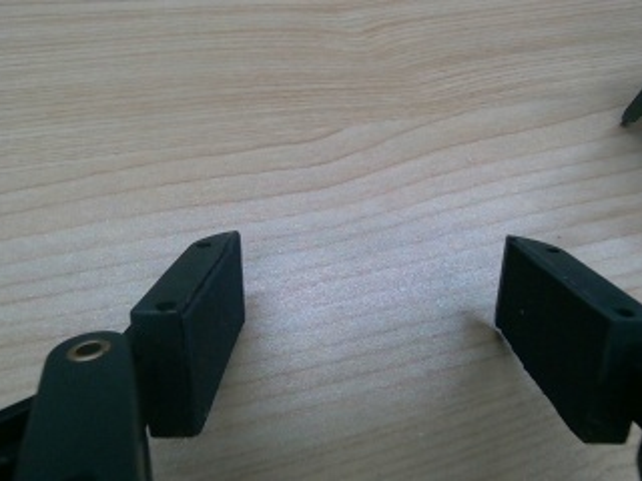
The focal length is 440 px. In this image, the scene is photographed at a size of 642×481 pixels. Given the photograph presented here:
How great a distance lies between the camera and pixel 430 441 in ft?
0.324

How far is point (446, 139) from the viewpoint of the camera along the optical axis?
0.143 meters

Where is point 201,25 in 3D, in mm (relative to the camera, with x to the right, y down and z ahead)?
(-46, -83, 168)

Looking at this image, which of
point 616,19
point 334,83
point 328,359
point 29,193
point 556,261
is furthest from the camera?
point 616,19

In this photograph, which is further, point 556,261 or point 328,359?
point 328,359

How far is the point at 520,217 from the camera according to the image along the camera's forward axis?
0.424 feet

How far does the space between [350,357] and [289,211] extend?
4.6 centimetres

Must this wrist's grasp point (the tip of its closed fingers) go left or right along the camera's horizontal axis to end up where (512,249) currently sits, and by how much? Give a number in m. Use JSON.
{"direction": "right", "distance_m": 0.028}

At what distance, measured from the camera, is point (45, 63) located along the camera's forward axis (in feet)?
0.510

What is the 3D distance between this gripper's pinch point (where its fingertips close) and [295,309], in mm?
21

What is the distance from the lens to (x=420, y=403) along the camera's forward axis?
103mm

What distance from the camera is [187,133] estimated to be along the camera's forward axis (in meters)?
0.141

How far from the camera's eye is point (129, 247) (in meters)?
0.121

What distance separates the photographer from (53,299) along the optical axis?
114 millimetres

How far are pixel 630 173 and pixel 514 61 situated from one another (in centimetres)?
5.9

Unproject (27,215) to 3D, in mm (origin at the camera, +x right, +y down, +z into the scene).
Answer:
(-84, -7, 125)

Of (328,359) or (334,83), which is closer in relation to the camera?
(328,359)

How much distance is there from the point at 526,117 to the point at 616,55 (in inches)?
2.24

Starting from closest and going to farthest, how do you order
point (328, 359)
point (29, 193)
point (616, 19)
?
point (328, 359) → point (29, 193) → point (616, 19)

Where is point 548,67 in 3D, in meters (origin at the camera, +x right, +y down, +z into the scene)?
(0.086, -0.066, 0.162)

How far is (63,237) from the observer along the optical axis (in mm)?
122

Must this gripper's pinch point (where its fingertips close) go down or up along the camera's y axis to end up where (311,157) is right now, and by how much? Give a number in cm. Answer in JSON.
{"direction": "up", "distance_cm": 3.4}

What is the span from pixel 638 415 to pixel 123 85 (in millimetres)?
166

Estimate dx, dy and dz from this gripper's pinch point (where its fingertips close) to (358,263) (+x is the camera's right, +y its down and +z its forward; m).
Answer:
(-0.001, -0.001, 0.007)

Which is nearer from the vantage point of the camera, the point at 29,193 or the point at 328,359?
the point at 328,359

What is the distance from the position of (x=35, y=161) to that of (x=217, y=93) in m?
0.061

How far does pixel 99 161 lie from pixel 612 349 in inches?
5.47
